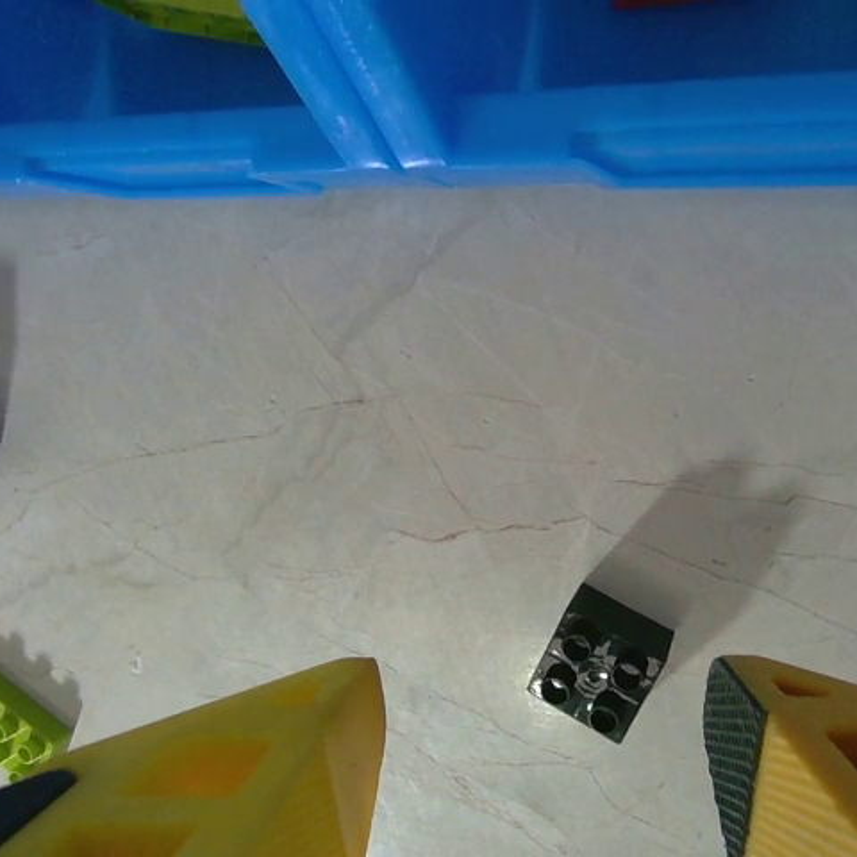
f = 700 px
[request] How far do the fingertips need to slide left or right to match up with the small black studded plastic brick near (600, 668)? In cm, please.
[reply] right 1.7
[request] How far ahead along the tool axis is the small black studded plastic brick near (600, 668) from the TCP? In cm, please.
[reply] 8.3
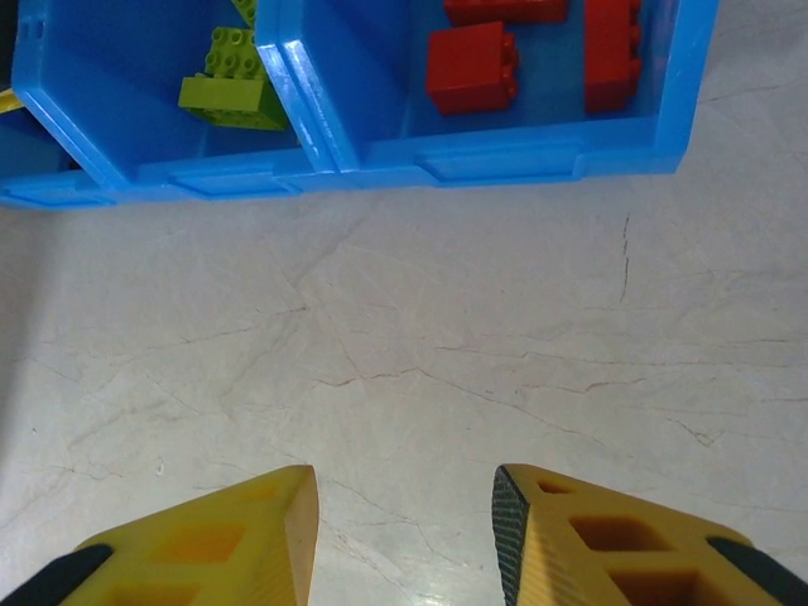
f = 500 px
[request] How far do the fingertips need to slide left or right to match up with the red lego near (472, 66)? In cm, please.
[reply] right 3.5
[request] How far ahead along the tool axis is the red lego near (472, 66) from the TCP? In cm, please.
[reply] 20.5
